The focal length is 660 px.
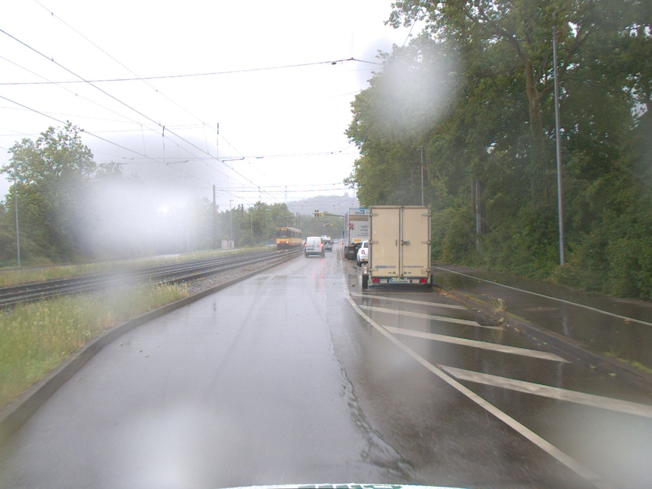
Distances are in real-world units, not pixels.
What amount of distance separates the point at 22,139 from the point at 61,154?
4.17m

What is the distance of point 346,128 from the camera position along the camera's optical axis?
7550 centimetres

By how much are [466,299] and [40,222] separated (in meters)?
57.7

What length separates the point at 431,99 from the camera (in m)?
27.2

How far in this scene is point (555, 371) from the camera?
25.5 ft

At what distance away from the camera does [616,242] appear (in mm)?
14833

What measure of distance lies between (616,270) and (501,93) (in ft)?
49.3

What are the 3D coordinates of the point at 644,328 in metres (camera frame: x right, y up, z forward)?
(5.82, -1.46, 12.10)

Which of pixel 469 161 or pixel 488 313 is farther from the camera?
pixel 469 161

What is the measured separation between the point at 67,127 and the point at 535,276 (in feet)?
192

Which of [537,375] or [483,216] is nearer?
[537,375]

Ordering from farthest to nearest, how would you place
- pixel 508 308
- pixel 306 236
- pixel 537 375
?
pixel 306 236
pixel 508 308
pixel 537 375

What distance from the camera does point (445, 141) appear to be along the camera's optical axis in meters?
32.2

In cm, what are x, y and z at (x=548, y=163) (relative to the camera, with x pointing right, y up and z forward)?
(919, 321, 2733)

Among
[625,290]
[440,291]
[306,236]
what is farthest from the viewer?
[306,236]

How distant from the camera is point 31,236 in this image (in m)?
64.6

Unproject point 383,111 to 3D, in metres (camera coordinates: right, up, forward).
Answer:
(4.53, 10.00, 51.88)

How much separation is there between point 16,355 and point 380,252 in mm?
14483

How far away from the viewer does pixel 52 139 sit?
219ft

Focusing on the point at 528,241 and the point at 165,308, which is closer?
the point at 165,308

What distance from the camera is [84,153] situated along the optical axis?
6973 centimetres

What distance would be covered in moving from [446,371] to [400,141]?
44.0 m

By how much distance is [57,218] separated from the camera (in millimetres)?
65595
